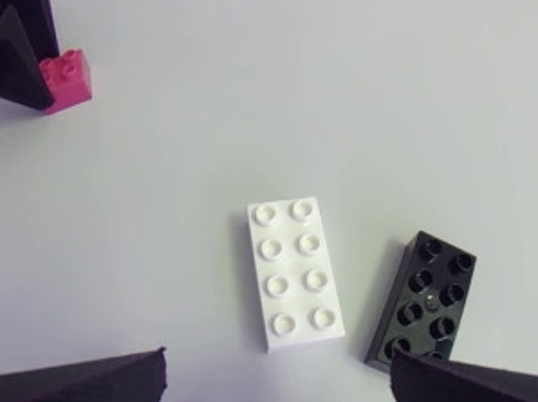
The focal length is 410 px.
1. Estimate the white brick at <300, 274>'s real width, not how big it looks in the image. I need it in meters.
Approximately 0.030 m.
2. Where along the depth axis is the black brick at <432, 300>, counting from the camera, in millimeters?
Approximately 167 mm.
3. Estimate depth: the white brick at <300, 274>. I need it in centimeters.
Approximately 16.8 cm.
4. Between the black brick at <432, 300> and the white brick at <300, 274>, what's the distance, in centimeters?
Approximately 5.8 cm.
